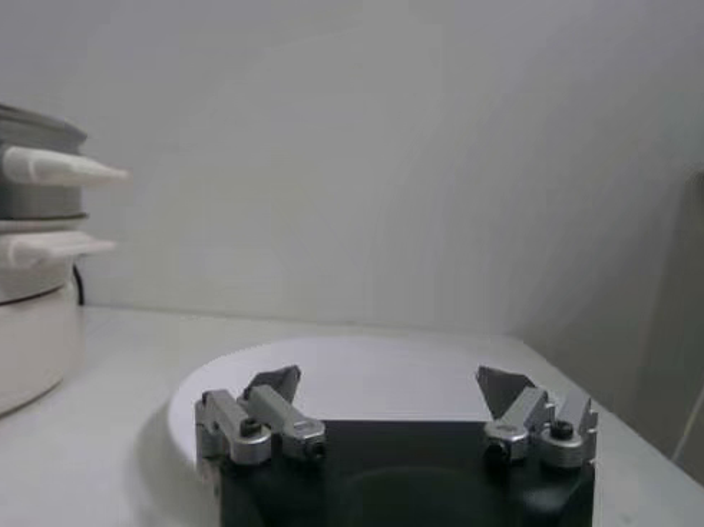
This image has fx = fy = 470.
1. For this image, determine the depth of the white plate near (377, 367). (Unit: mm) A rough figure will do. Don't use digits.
Five hundred seven millimetres
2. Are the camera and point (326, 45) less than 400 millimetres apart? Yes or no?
No
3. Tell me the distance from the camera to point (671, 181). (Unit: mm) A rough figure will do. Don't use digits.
Six hundred sixty-five millimetres
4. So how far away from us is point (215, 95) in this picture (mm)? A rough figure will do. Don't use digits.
Six hundred fifty-one millimetres
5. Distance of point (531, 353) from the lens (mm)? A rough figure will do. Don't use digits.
Six hundred thirty-one millimetres
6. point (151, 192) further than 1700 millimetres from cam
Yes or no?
No
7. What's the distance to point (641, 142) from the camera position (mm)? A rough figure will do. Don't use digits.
Six hundred fifty-six millimetres
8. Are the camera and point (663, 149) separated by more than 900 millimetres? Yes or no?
No
